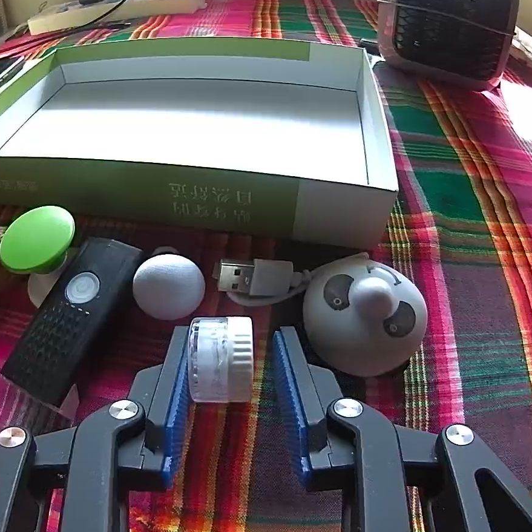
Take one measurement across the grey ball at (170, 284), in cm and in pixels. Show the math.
Actual size ≈ 2.5 cm
Edges: (143, 311), (193, 262)
Size in the image = sqrt((193 - 143)^2 + (311 - 262)^2) = 70 px
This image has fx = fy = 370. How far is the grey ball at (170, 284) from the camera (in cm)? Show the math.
Distance = focal length * actual size / size in the image = 370 * 2.5 / 70 = 13.2 cm
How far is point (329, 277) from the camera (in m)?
0.13
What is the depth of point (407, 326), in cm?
11.1
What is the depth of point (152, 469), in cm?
6.2
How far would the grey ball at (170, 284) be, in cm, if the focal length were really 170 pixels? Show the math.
Distance = focal length * actual size / size in the image = 170 * 2.5 / 70 = 6.1 cm
